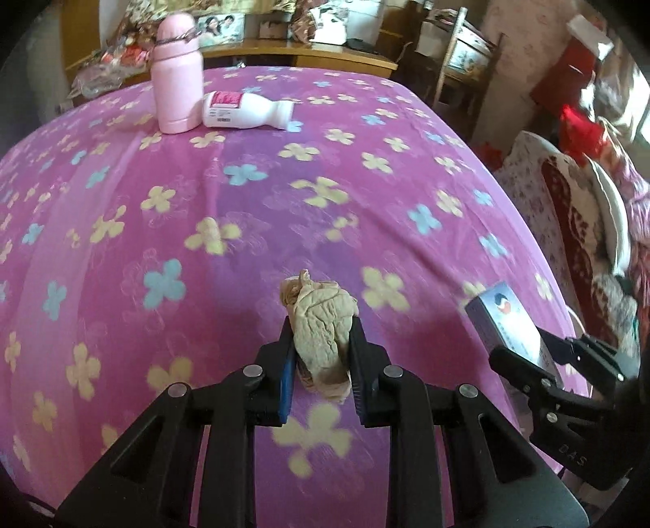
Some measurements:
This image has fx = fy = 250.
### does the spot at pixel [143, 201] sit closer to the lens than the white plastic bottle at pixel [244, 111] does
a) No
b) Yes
b

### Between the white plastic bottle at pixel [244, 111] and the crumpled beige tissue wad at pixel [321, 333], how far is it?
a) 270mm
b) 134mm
a

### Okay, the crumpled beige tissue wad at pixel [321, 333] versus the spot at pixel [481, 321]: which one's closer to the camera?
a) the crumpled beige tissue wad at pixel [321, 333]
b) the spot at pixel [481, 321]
a

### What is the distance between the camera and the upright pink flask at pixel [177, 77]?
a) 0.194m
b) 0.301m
a

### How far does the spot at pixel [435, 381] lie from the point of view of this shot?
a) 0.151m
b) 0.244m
a

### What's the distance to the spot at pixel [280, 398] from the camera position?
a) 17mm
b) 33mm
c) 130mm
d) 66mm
d

